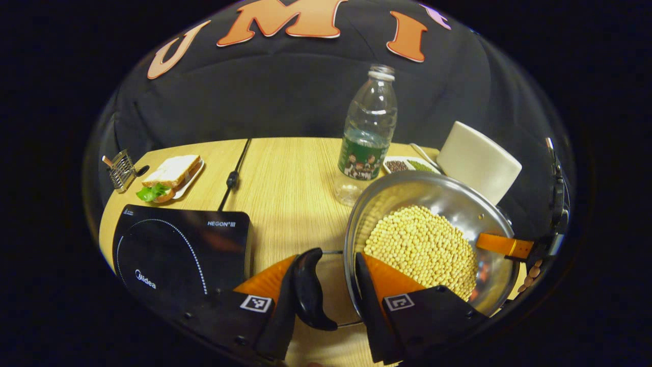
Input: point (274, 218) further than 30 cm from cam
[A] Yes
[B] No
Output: B
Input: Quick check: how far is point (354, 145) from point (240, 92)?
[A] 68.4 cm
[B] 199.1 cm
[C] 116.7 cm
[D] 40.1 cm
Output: D
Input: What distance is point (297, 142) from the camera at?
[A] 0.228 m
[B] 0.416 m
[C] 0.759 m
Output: B
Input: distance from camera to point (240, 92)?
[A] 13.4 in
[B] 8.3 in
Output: A
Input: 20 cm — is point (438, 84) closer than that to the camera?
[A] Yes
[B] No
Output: B
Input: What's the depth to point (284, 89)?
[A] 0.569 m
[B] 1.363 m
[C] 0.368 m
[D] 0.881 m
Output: C
